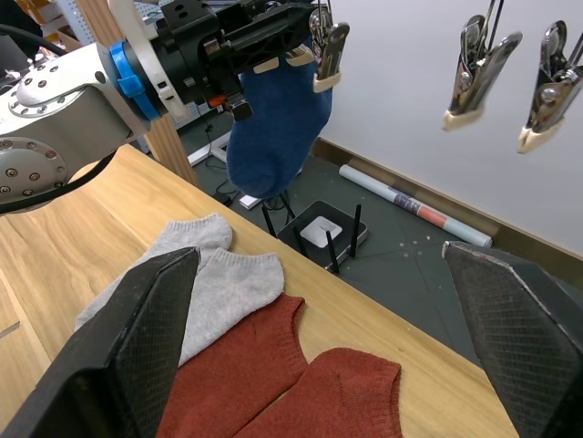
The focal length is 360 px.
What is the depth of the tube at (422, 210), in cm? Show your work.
Actual size ≈ 59.8 cm
Endpoints: (339, 169), (490, 245)
Apparent size = √((490 − 339)² + (245 − 169)²) = 169 px
Depth = focal length × actual size ÷ apparent size = 360 × 59.8 ÷ 169 = 127.4 cm
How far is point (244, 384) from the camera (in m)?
0.30
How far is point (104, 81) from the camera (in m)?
0.21
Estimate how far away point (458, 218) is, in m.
1.13
